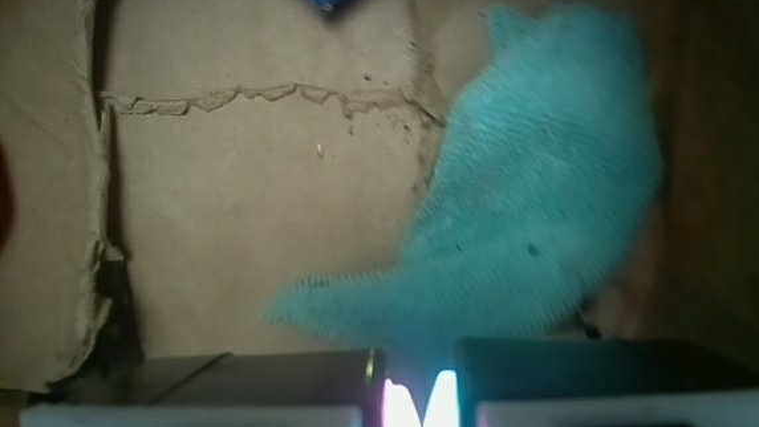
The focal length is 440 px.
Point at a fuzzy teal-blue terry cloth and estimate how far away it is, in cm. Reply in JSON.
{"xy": [547, 175], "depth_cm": 13.4}
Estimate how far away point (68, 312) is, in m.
0.154
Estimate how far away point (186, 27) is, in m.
0.146
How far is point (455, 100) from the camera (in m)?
0.137
